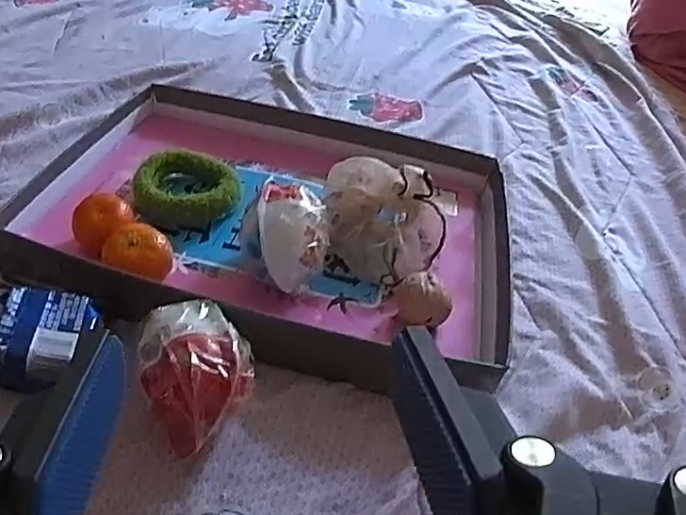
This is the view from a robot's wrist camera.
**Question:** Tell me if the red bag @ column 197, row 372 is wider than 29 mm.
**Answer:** yes

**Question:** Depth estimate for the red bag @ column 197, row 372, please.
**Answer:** The depth is 22.8 cm.

